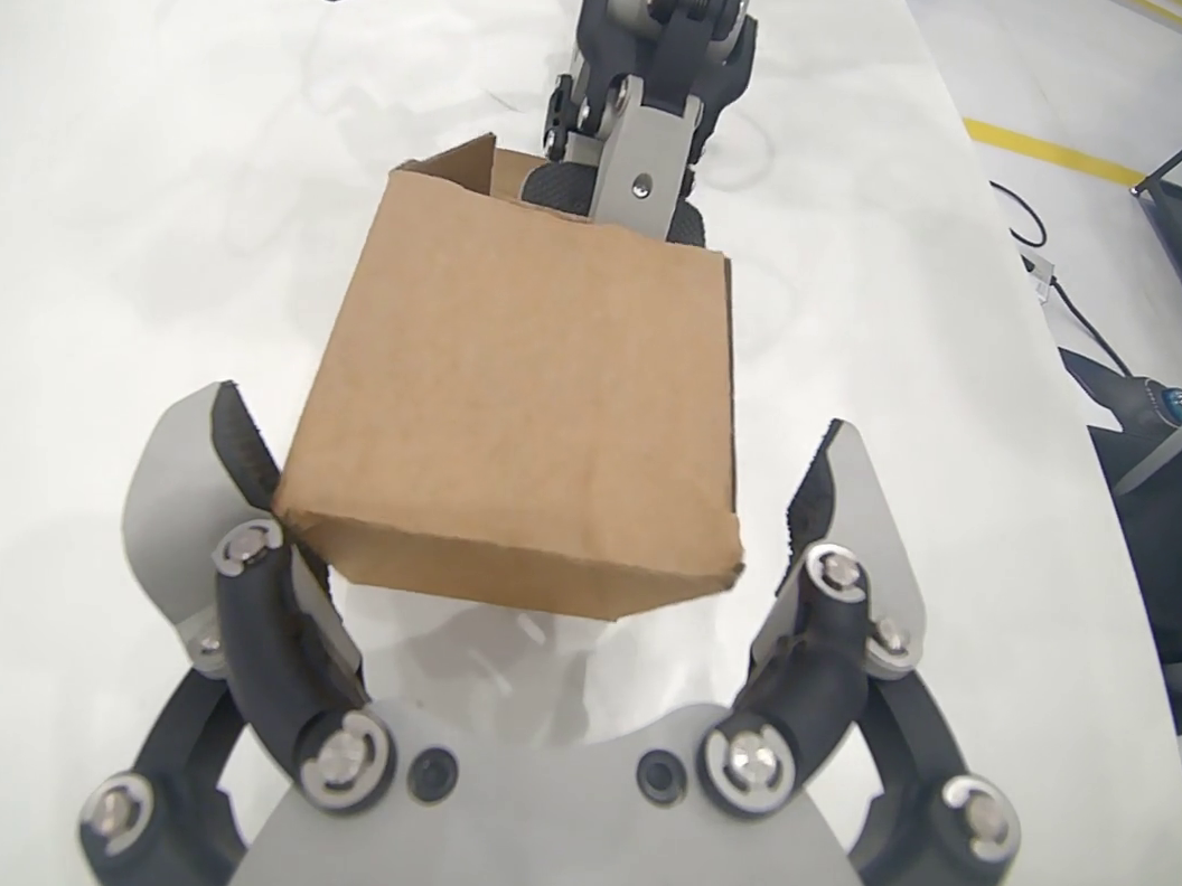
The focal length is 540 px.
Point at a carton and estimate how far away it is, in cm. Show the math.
Pixel: (540, 358)
Opposite edges: (326, 351), (732, 414)
Apparent size = √((732 - 326)² + (414 - 351)²) = 411 px
Real size ≈ 7.9 cm
Distance = focal length · real size / apparent size = 540 · 7.9 / 411 = 10.4 cm
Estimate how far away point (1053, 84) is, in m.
1.665
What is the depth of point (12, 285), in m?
0.171
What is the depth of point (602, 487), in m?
0.095
